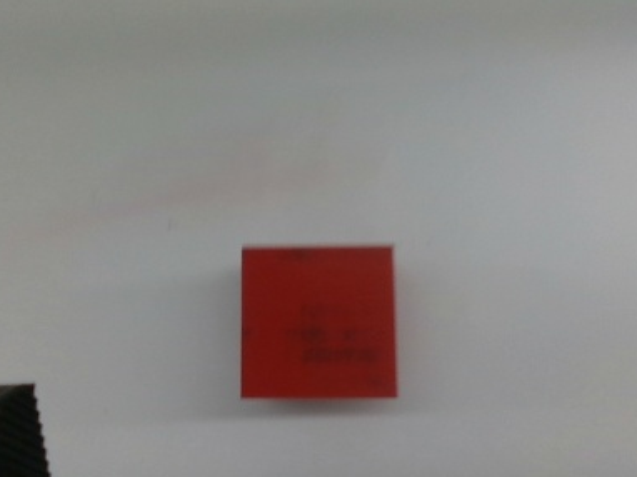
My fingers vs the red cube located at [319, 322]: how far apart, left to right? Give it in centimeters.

1.0 centimeters to the left

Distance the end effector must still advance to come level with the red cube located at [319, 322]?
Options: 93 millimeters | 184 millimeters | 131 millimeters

131 millimeters

